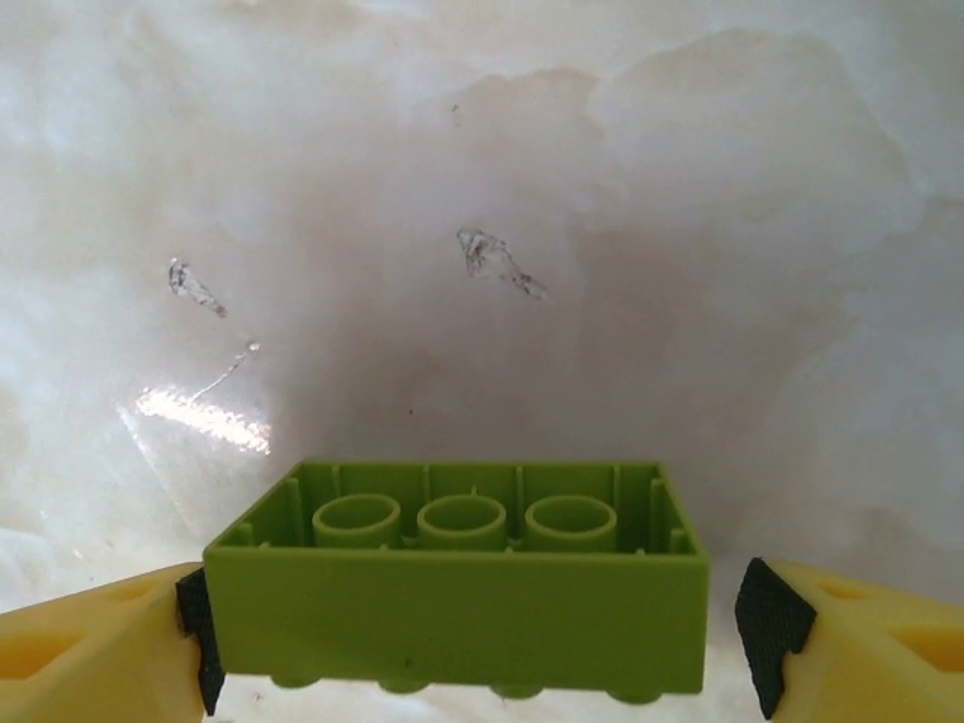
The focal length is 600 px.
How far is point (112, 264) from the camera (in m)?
0.102
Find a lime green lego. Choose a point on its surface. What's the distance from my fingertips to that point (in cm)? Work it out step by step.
Where the fingertips would meet: pixel (486, 591), depth ~ 9.3 cm
Lime green lego: pixel (520, 580), depth ~ 7.1 cm
Forward = object depth - fingertip depth = 7.1 - 9.3 = -2.2 cm
Right of the fingertips ~ 0.4 cm
Down from the fingertips ~ -1.0 cm
Total distance = sqrt(forward**2 + right**2 + down**2) = sqrt((-2.2)**2 + 0.4**2 + (-1.0)**2) = 2.4 cm
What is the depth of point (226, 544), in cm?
7.9
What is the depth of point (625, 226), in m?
0.092
